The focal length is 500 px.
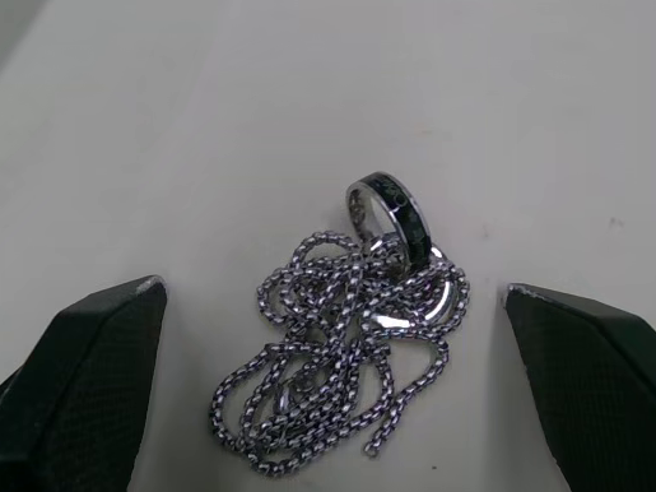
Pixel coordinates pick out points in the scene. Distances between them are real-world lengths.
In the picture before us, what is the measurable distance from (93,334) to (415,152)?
0.267ft

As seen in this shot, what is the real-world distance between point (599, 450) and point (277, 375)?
5.3 cm

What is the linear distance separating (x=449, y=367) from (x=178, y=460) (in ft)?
0.180

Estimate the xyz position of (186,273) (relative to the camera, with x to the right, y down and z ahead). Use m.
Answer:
(-0.030, 0.006, 0.105)

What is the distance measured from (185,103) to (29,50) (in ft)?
0.156

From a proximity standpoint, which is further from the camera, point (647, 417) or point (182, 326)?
point (182, 326)

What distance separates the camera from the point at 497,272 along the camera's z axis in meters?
0.108

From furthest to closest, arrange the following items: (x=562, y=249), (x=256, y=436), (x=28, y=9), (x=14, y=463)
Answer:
(x=28, y=9) → (x=562, y=249) → (x=256, y=436) → (x=14, y=463)

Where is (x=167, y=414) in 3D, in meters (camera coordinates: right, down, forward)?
(-0.031, 0.032, 0.093)

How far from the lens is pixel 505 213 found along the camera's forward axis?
0.371 feet

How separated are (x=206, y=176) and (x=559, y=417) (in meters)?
0.085

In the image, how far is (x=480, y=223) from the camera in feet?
0.367

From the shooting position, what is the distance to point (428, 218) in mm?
112

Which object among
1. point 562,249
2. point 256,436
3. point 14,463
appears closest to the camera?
point 14,463

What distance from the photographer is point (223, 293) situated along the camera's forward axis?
0.103m

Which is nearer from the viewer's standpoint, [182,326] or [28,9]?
[182,326]

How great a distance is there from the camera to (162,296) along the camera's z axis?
0.099 meters

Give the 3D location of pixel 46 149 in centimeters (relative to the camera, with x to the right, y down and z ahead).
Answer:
(-6.8, -2.3, 11.5)

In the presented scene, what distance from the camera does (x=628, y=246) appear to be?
11.2cm

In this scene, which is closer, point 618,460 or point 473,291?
point 618,460

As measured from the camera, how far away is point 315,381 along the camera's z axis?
95mm

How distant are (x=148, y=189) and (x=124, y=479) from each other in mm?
63

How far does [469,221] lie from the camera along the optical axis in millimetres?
112
